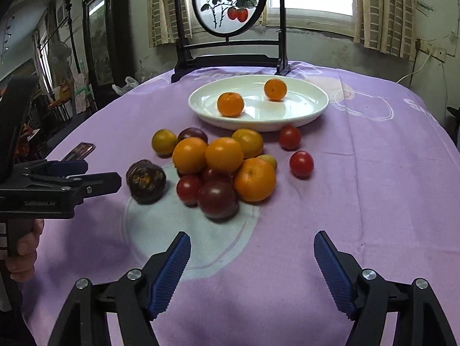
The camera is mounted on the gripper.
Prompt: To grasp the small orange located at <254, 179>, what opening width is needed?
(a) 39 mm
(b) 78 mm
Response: a

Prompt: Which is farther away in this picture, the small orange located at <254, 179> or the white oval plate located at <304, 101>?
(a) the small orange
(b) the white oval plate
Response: b

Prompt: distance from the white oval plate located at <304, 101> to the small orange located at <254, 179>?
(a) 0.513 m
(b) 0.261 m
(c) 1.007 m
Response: b

